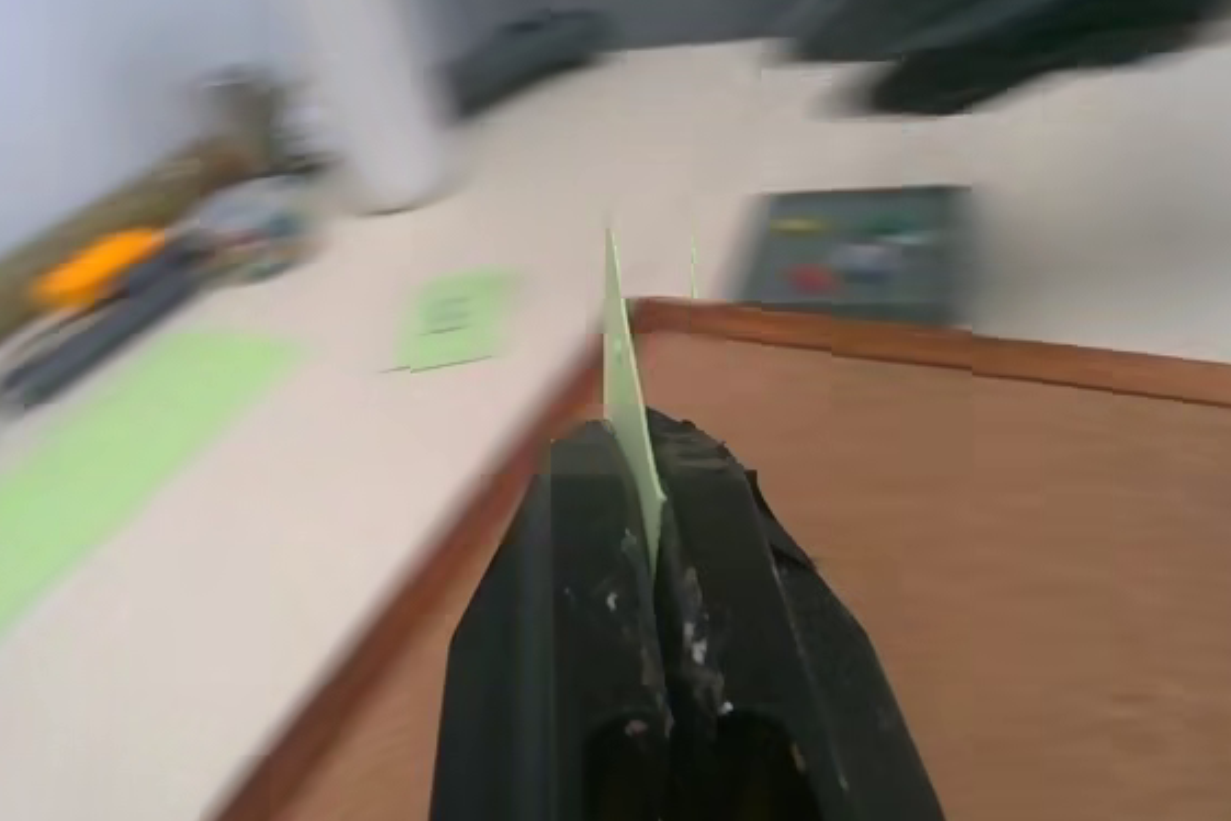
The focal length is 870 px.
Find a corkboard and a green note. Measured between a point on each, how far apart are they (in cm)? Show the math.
Corkboard: pixel (1036, 545), depth ≈ 21.3 cm
Green note: pixel (455, 323), depth ≈ 39.0 cm
Offset across the image ≈ 17.6 cm
Depth offset = 39.0 − 21.3 = 17.7 cm
Straight-line distance = √(offset across the image² + depth offset²) = √(17.6² + 17.7²) = 25.0 cm
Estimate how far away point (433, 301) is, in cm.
41.4
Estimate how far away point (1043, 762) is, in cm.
17.3
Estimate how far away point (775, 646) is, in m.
0.061
